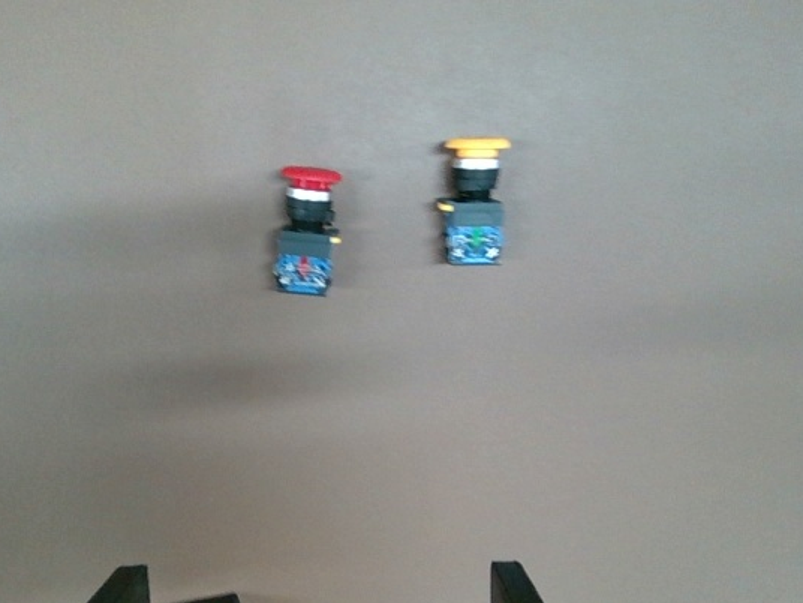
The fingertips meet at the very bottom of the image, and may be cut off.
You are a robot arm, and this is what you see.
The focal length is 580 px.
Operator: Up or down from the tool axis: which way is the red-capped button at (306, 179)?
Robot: In the gripper's own frame, pointing straight at the red-capped button at (306, 179) requires the gripper to move up.
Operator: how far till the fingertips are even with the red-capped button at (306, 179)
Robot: In the gripper's forward direction, the gap from the tips to the red-capped button at (306, 179) measures 0.199 meters.
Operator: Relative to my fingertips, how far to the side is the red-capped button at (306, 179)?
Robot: The lateral shift required before the jaws line up with the red-capped button at (306, 179) is 0.018 meters to the left.
